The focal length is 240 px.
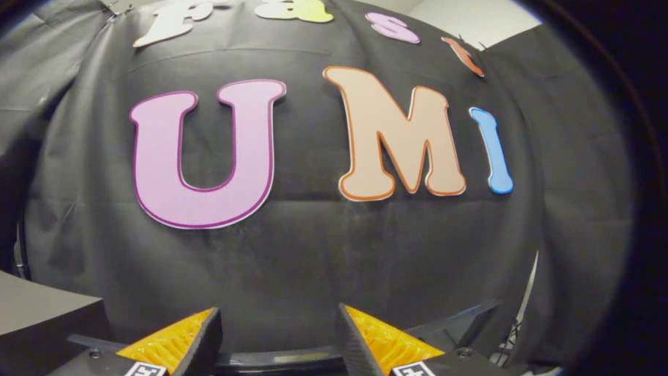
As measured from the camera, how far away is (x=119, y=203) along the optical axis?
1.013ft

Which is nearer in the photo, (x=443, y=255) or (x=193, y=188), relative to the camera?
(x=193, y=188)

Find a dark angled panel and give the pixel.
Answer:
(461, 322)

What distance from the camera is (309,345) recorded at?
35.4 centimetres

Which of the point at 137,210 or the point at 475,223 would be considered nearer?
the point at 137,210

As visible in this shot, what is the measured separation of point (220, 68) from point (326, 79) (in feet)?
0.707

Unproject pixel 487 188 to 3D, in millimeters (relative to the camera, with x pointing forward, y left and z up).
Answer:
(530, -399, 13)

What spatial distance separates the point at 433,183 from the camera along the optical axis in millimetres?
467

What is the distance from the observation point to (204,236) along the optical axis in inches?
13.53

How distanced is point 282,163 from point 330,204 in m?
0.113

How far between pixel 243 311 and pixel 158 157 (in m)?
0.350

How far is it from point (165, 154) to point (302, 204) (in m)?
0.267

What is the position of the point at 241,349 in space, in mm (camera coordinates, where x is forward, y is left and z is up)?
(318, 154, -334)

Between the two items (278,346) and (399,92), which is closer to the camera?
(278,346)

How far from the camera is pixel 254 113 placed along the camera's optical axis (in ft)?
1.285

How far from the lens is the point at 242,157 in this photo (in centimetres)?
37.7

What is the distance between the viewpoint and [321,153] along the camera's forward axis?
0.414 m

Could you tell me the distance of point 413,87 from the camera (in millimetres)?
510
